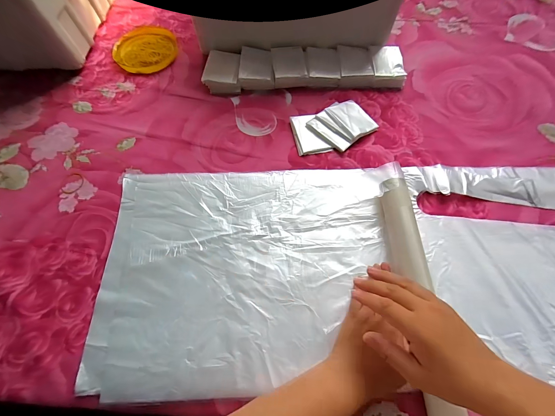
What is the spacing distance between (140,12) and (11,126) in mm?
384

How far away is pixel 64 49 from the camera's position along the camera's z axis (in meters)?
0.502

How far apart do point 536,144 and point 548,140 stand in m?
0.022

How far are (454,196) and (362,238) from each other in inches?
6.56

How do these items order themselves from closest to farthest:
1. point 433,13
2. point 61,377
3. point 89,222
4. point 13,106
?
point 61,377, point 89,222, point 13,106, point 433,13

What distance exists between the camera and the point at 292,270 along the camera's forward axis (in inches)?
14.58

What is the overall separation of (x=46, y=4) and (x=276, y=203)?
52.9 cm

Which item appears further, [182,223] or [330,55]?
[330,55]

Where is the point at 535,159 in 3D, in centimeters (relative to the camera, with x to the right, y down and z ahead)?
(43.5, -8.2, 43.8)

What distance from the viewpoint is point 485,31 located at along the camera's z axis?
0.572 meters

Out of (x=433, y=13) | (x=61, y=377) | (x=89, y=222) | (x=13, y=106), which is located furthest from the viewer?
(x=433, y=13)

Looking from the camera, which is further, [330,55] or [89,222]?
[330,55]

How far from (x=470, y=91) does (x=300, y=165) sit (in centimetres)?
37.5

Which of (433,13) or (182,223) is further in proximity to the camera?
(433,13)

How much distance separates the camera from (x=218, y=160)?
46.1 centimetres

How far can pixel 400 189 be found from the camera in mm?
383

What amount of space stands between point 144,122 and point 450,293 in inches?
22.81

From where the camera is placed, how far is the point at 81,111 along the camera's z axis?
0.502 metres

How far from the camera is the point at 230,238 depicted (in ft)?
1.297

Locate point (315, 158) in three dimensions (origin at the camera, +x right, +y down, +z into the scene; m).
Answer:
(0.066, -0.086, 0.453)

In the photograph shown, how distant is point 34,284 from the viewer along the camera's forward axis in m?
0.383

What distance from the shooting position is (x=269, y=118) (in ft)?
1.611

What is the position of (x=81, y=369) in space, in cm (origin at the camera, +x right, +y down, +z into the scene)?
(-25.0, 20.5, 33.1)
